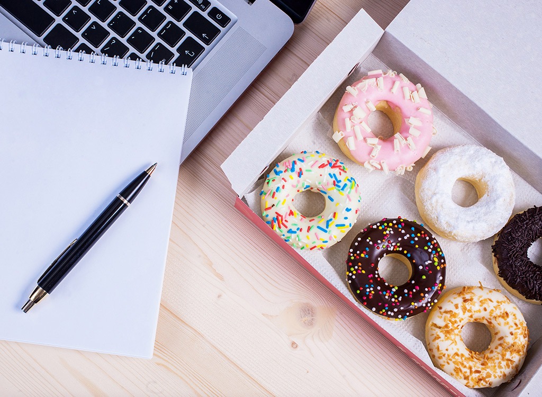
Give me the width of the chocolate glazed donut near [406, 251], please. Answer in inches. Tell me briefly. I'd say 2.8 inches.
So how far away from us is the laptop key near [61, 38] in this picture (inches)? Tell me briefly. Around 19.6 inches.
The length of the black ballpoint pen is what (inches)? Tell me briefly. 5.2 inches end to end.
